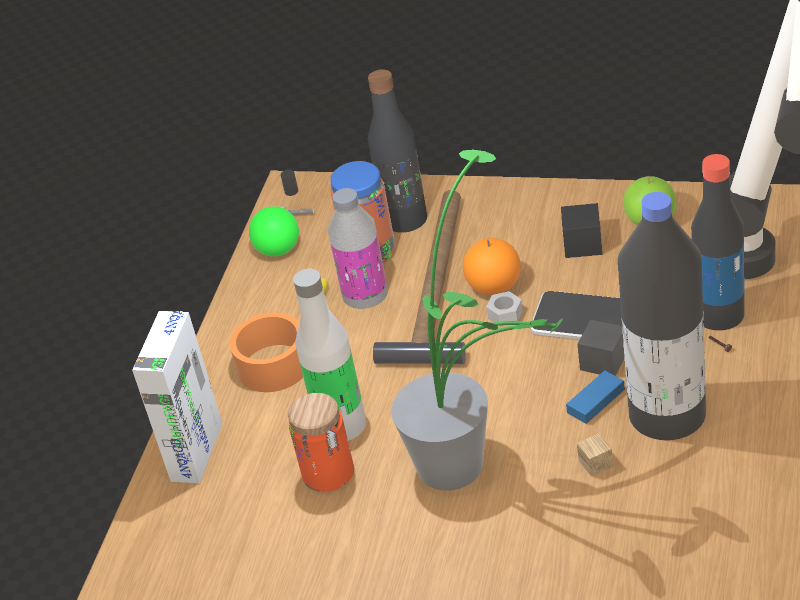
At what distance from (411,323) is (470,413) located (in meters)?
0.291

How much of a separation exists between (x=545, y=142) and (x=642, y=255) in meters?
1.833

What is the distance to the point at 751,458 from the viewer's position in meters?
1.845

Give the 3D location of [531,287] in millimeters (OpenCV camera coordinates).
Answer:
(166, -16, 2110)

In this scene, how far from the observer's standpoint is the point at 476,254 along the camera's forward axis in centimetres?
207.4

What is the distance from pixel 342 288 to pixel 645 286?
50.5 cm

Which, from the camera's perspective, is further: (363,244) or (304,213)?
(304,213)

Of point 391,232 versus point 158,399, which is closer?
point 158,399

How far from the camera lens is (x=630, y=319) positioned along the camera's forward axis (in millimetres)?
1786

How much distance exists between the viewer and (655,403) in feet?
6.063

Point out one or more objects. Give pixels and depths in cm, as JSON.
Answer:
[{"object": "ball", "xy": [273, 231], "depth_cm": 218.3}]

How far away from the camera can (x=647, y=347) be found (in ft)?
5.888

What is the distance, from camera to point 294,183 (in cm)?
231.5

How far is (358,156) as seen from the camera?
11.803 feet

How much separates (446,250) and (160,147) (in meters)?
1.705

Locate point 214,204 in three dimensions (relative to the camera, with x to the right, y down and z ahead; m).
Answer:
(-0.394, -0.203, 3.543)

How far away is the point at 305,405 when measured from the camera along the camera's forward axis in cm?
185.3

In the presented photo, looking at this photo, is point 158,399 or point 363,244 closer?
point 158,399
